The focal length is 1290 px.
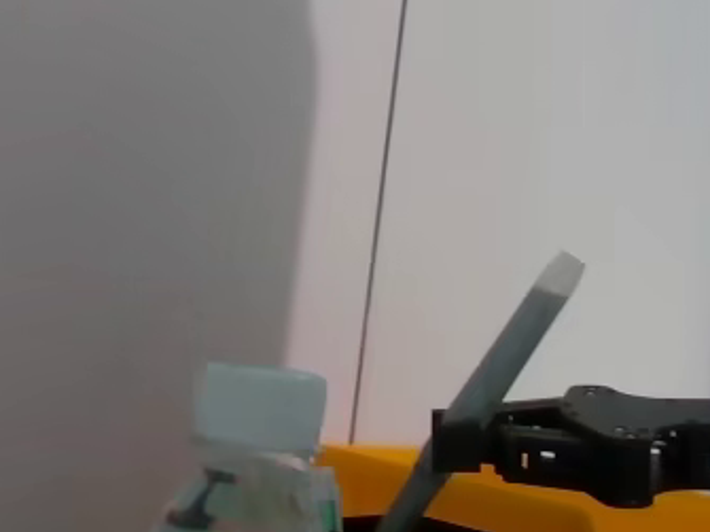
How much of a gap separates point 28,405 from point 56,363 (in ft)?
0.074

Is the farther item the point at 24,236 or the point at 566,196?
the point at 566,196

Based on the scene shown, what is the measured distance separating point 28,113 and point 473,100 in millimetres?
305

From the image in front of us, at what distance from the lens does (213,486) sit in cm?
30.7

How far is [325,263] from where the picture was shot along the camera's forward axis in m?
0.701

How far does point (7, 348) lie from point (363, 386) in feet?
0.741

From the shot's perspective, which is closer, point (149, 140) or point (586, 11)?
point (149, 140)

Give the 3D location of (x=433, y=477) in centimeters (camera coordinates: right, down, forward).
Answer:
(3.1, 8.3, 51.1)

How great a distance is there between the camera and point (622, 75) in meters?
0.890

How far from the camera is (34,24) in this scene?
0.571 m

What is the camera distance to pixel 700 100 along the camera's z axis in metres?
0.963

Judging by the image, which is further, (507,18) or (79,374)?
(507,18)

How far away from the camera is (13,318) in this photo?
0.571 meters

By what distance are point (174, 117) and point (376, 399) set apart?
0.686ft

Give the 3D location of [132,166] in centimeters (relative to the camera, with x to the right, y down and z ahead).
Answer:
(-10.6, -4.7, 61.0)

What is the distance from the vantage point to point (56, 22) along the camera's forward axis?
1.896 ft

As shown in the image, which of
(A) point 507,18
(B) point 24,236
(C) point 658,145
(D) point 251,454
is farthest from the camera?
(C) point 658,145

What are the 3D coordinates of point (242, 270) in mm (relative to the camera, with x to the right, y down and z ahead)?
(-58, 2, 660)

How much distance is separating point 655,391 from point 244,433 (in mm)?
683

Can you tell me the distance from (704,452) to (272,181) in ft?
0.925

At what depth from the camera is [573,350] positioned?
34.13 inches

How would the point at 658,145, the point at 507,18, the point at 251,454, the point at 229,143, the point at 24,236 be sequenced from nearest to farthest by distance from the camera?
the point at 251,454
the point at 24,236
the point at 229,143
the point at 507,18
the point at 658,145

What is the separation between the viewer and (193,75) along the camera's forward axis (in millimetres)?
633
